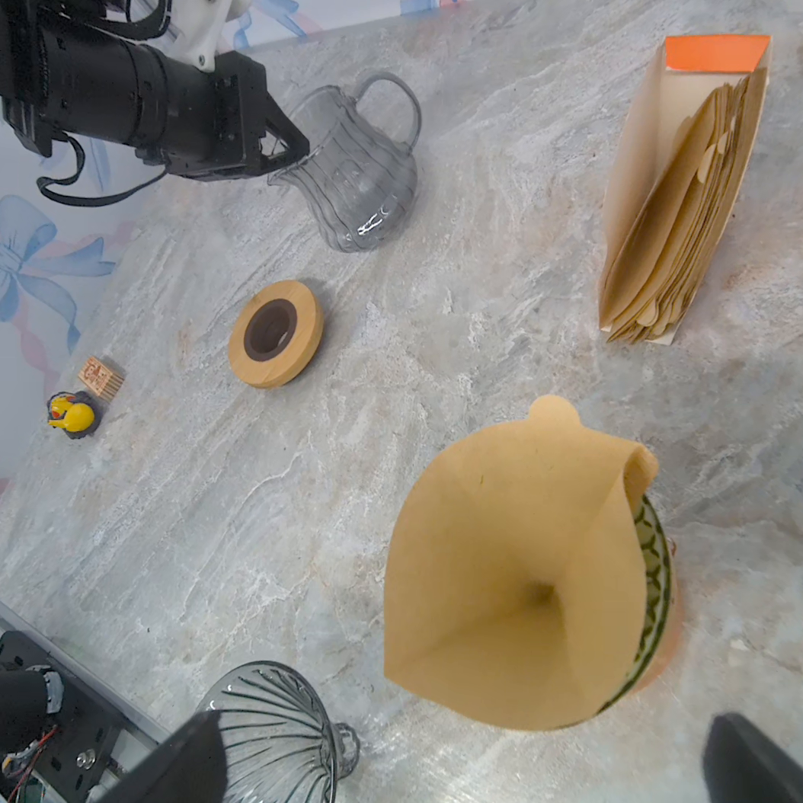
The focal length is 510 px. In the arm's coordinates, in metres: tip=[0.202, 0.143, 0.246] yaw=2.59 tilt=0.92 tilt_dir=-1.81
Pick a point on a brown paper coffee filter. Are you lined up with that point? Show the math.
Brown paper coffee filter: at (513, 571)
Going straight down, the gripper lands at: (545, 714)
Offset right in the picture ≈ -0.024 m
Offset up in the picture ≈ 0.049 m
Picture right, in the arm's axes = (cos(yaw), sin(yaw)) = (cos(2.59), sin(2.59)) = (-0.852, 0.524)
Picture up, in the arm's axes = (-sin(yaw), cos(yaw)) = (-0.524, -0.852)
Move = offset right × picture right + offset up × picture up = -0.024 × (-0.852, 0.524) + 0.049 × (-0.524, -0.852) = (-0.005, -0.054) m
Target = tip + move = (0.202, 0.143) + (-0.005, -0.054) = (0.197, 0.089) m
Length of the move = √((-0.005)² + (-0.054)²) = 0.054 m
Lined up (within 0.02 m)? 0.054 ≥ 0.02, so no
